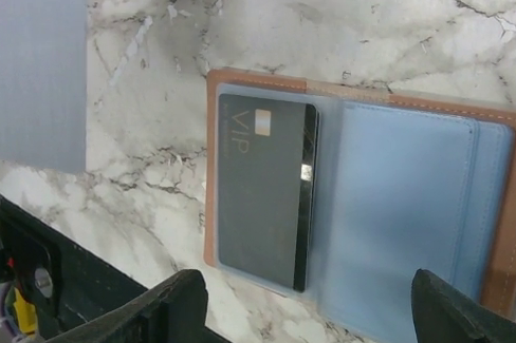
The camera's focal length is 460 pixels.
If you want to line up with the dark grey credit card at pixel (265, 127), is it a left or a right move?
left

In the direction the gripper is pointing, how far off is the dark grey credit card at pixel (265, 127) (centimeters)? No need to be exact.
8 centimeters

